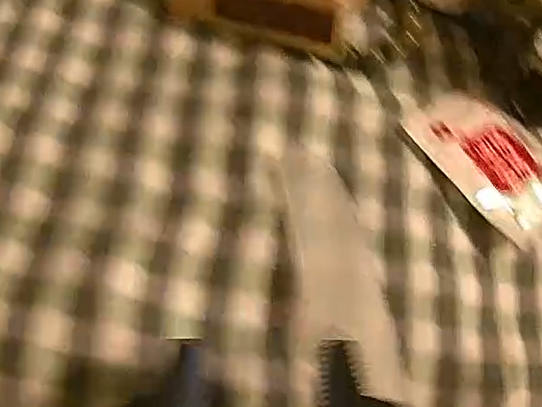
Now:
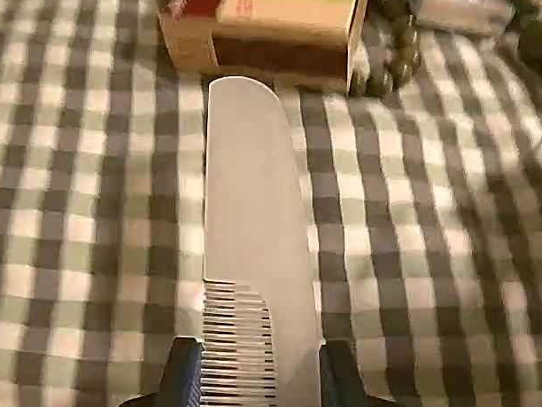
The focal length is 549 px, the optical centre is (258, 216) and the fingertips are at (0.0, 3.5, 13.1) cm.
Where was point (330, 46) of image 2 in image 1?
[323, 10]
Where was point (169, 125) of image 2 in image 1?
[152, 66]
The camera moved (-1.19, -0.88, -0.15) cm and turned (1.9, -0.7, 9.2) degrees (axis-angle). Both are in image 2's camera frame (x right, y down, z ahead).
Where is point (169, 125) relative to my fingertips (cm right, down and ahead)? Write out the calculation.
Match in image 1: (152, 66)
Lens distortion: too large to triangulate
Depth by eye: about 19.5 cm
Right of the camera = (x - centre x) * depth / focal length = (169 - 258) * 19.5 / 549 = -3.2 cm
Down from the camera = (y - centre y) * depth / focal length = (125 - 216) * 19.5 / 549 = -3.2 cm
Offset = (right, down, depth) - fingertips = (-3.2, -3.2, 19.5) - (0.0, 3.5, 13.1) = (-3.2, -6.7, 6.4) cm
If I closed now, would that point be between the fingertips? no
